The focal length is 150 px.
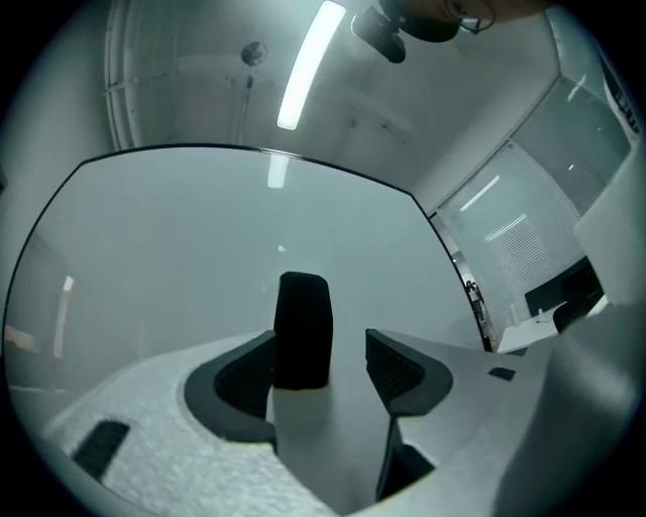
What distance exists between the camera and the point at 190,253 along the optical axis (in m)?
0.15

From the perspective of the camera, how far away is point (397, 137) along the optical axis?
5.614 feet

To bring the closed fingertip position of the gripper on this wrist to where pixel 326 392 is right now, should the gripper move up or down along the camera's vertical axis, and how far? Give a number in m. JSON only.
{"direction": "down", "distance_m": 0.089}

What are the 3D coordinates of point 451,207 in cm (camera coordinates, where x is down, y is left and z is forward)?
(-61.1, -154.8, 147.3)

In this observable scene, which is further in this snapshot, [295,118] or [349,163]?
[349,163]

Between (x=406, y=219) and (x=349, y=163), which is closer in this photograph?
(x=406, y=219)

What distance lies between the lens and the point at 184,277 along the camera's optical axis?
132mm

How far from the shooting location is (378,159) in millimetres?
2052

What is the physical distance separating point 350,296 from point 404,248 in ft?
0.62

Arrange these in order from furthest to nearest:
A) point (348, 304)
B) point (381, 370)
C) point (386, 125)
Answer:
1. point (386, 125)
2. point (348, 304)
3. point (381, 370)

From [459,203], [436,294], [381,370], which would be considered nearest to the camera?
[381,370]

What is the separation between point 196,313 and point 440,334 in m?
0.38

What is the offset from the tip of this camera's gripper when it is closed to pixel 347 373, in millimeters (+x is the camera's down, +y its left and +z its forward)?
(78, -20, 38)

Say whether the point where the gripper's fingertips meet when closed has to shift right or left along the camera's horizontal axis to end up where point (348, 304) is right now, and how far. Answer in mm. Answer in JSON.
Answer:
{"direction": "right", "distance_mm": 25}

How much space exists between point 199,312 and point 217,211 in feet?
0.46

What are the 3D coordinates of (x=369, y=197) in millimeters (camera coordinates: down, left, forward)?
(-155, -119, 365)

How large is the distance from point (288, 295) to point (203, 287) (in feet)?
0.31

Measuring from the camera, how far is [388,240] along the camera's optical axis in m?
0.30

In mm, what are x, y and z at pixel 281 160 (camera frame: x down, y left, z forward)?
(-225, 97, 308)

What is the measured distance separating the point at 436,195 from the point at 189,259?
2.32 meters

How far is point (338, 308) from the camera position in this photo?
18.6 centimetres

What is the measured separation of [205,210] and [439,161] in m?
2.51

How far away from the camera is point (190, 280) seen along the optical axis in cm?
13.4

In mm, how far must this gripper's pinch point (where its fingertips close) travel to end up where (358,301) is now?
101

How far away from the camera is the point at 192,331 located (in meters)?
0.11

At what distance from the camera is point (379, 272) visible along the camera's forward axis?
0.24 m

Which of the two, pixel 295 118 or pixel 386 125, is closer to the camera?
pixel 295 118
